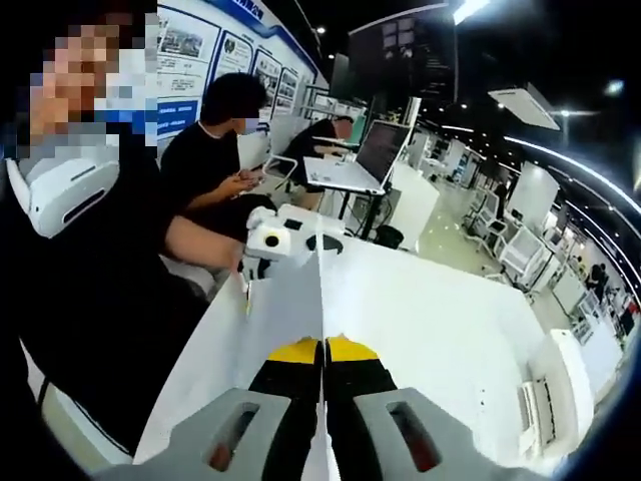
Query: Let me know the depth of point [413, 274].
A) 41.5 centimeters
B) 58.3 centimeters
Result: B
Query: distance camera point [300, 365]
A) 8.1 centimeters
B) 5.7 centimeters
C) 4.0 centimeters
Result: A
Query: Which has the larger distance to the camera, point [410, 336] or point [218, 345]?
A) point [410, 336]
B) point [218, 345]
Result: A
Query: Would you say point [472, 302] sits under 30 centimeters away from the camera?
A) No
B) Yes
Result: A
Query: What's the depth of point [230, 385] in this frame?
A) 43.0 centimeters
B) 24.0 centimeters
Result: B
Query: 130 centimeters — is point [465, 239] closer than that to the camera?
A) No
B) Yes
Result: A
